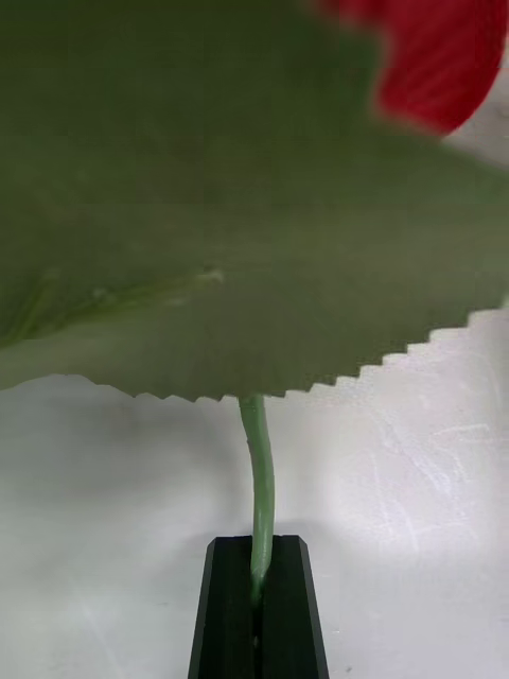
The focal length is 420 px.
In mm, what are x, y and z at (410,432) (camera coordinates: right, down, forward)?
(40, 23, 104)

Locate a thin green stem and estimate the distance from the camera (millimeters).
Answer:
(261, 476), 102 millimeters

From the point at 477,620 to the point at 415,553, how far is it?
2.7cm

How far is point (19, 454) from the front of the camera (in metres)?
0.105

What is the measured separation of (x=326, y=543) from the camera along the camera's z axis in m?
0.108

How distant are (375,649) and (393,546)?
2.9cm

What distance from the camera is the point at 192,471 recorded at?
0.348 ft

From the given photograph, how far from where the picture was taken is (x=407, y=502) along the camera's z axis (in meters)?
0.107

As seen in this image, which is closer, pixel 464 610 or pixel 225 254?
pixel 225 254

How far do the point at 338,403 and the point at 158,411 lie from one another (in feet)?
0.147

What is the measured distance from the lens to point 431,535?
0.108m

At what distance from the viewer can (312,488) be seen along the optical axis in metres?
0.106

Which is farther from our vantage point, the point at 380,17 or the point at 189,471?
the point at 189,471

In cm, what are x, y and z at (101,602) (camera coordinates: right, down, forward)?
(-4.0, 7.1, 11.1)

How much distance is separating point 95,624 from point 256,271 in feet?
0.342

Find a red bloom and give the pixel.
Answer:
(445, 52)

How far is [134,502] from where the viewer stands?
0.107m

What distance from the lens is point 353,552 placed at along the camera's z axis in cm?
10.8
